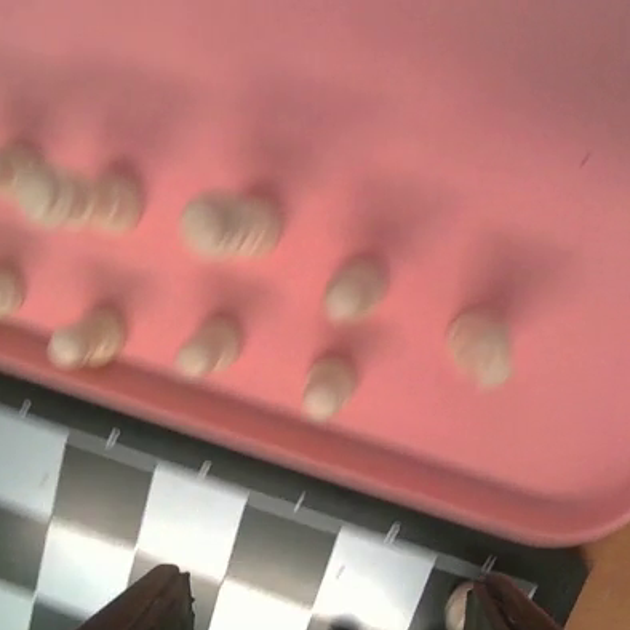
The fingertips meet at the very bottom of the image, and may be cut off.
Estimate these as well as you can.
The TCP must translate sideways to align with the pawn at pixel [93, 342], by 7.7 cm to the left.
The distance separating the pink tray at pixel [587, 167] from the fingertips is 14.8 cm.
For the fingertips to be even with the pawn at pixel [93, 342], the arm must advance 11.0 cm.
